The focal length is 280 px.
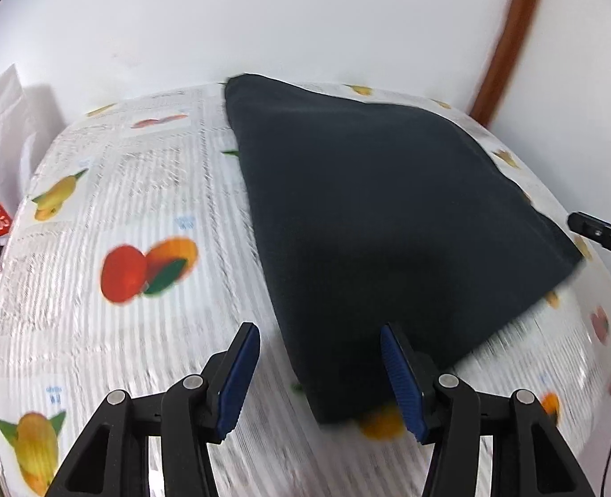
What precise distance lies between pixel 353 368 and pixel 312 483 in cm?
7.4

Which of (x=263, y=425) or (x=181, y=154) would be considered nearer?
(x=263, y=425)

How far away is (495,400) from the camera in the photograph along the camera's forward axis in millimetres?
61

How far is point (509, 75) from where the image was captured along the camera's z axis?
19.06 inches

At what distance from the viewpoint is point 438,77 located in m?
0.536

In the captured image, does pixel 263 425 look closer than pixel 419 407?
No

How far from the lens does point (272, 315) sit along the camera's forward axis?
174 millimetres

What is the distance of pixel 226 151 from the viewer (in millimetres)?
284

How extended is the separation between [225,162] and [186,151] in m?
0.054

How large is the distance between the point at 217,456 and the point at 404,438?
0.109 meters

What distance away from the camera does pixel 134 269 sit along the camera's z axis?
17.9cm

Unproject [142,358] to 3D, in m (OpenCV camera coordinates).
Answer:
(-0.103, 0.067, 0.141)

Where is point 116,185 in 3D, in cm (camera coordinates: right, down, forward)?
(-19.6, -6.6, 23.0)

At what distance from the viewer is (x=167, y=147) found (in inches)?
10.91

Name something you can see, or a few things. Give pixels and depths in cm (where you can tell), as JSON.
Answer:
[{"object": "dark navy folded garment", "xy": [382, 225]}, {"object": "fruit-print tablecloth", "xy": [137, 225], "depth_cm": 20.4}]

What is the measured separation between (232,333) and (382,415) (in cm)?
10.5

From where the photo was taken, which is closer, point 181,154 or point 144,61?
point 181,154

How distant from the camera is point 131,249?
0.189 m
